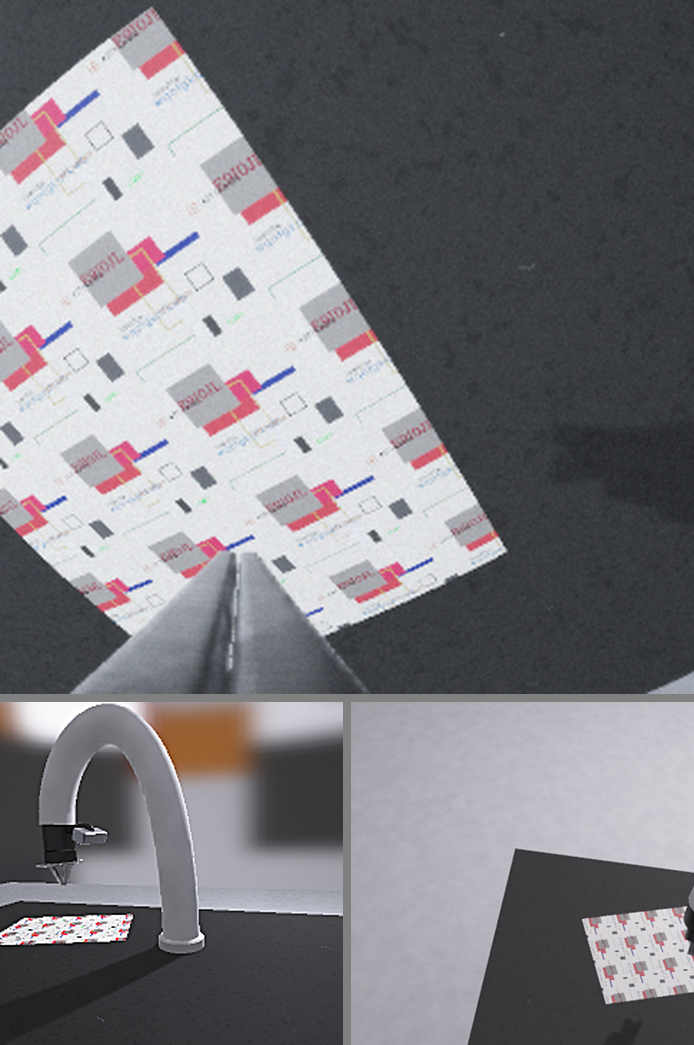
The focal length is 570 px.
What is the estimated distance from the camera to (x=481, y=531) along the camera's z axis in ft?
0.89

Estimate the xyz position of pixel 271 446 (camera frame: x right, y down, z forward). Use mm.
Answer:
(-32, 43, 240)

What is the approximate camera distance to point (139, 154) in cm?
18.6

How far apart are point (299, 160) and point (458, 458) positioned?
147 mm

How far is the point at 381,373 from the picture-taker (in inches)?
9.09

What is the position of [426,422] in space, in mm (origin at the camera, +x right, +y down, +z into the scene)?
(35, 32, 242)

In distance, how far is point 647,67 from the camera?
19.0 cm

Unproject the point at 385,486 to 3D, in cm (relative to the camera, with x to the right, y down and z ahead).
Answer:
(1.8, 6.3, 25.4)

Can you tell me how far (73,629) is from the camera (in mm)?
284

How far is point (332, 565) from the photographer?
0.27 meters

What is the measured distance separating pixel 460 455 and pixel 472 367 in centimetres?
4.4

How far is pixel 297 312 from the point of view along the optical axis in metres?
0.22

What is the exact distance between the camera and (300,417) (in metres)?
0.23

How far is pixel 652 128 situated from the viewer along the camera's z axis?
0.657ft
